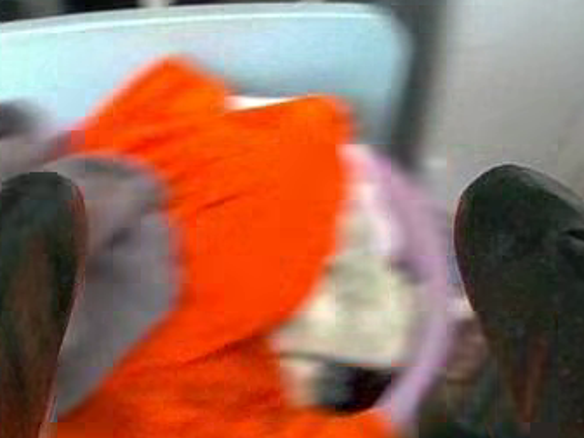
- Find the distance between the surface at (x=167, y=322) and the camera. No need to be exact.
- 366mm
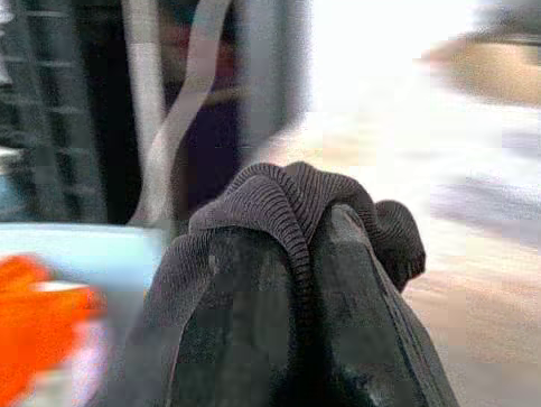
- Find the distance between the surface at (x=298, y=1) and the camera. No need to be exact.
- 783mm
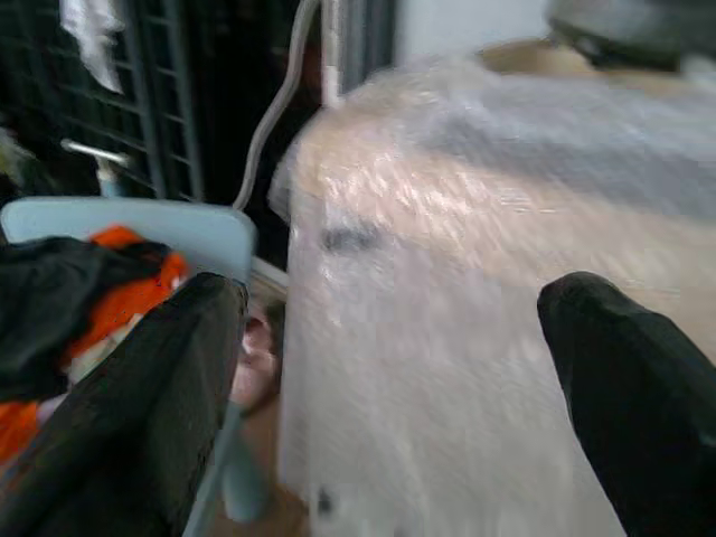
- Find the distance between the surface at (x=542, y=269) and the camera. No need to be exact.
- 194mm
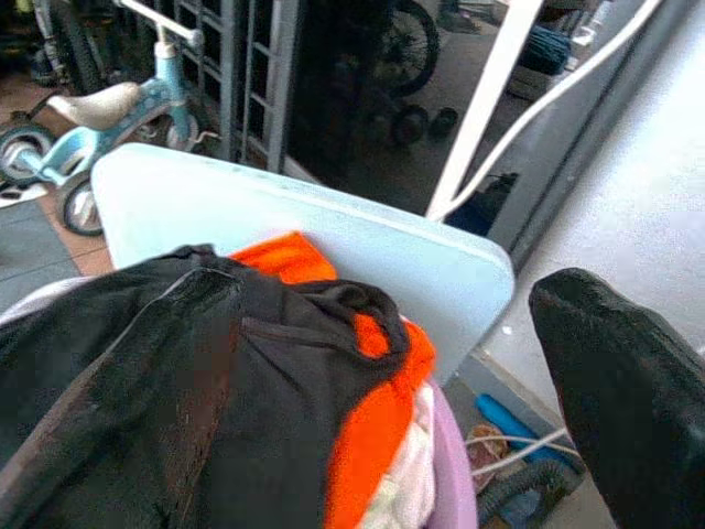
- Find the distance between the surface at (x=89, y=78) and the camera. No need to be exact.
- 1191mm
